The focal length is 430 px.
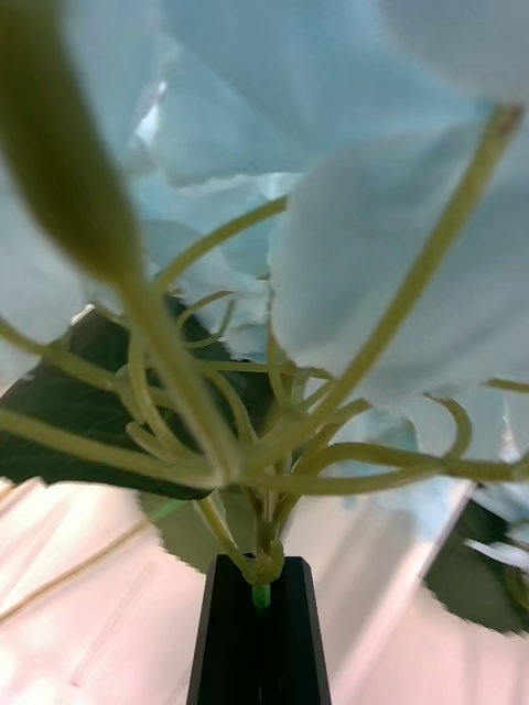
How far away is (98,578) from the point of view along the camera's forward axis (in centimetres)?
24.4

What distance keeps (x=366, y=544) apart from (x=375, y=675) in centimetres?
7.9

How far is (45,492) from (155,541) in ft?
0.226

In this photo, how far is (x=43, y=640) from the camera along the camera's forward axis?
0.237 m

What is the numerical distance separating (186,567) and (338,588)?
91 mm

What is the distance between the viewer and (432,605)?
10.44 inches

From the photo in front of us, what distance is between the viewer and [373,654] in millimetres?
253

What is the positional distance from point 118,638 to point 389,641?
16.0 centimetres

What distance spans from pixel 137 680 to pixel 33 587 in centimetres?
7.8

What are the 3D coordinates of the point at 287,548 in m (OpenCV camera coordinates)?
(0.015, 0.116, 0.255)

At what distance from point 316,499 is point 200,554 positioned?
0.076 meters

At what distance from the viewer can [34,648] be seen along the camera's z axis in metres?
0.236

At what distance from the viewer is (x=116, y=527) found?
0.248m

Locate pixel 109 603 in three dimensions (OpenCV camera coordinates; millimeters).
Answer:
(-86, 142, 243)

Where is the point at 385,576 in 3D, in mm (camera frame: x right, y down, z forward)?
(70, 127, 243)

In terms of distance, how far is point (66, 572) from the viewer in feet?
0.794

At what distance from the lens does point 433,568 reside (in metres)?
0.241

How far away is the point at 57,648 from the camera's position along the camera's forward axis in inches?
9.33
